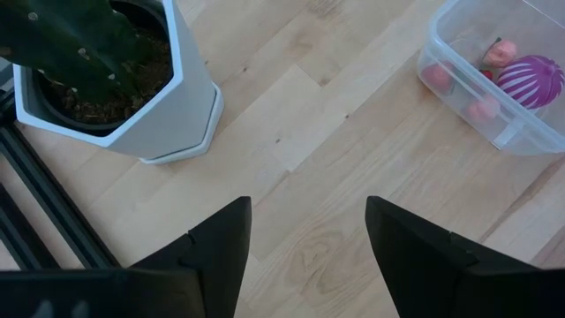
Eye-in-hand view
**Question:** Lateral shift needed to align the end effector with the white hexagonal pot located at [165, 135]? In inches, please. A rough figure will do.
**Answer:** Left: 5 in

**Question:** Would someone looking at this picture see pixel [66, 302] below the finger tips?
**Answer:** Yes

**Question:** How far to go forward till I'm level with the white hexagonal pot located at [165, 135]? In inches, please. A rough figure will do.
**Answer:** 6 in

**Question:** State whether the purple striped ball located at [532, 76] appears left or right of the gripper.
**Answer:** Right

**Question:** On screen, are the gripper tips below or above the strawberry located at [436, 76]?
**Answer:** Below

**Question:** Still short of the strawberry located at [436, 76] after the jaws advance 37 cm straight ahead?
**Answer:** No

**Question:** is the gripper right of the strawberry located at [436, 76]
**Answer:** No

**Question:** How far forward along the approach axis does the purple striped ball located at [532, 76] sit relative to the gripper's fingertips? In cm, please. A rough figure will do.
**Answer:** 20 cm

